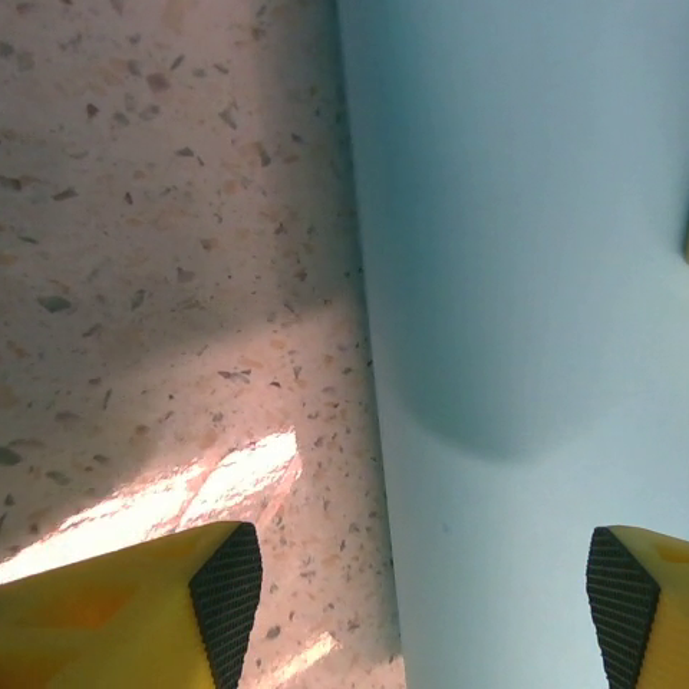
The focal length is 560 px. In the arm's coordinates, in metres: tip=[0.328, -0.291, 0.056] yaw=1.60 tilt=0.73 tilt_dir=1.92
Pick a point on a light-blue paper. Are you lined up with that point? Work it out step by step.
Light-blue paper: at (538, 139)
Going straight down, the gripper lands at: (296, 456)
Offset right in the picture ≈ 0.034 m
Offset up in the picture ≈ 0.067 m
Picture right, in the arm's axes = (cos(yaw), sin(yaw)) = (cos(1.60), sin(1.60)) = (-0.029, 1.000)
Picture up, in the arm's axes = (-sin(yaw), cos(yaw)) = (-1.000, -0.029)
Move = offset right × picture right + offset up × picture up = 0.034 × (-0.029, 1.000) + 0.067 × (-1.000, -0.029) = (-0.068, 0.032) m
Goal = tip + move = (0.328, -0.291) + (-0.068, 0.032) = (0.260, -0.259) m
Distance to move = √((-0.068)² + 0.032²) = 0.075 m
Lined up (within 0.02 m)? 0.075 ≥ 0.02, so no
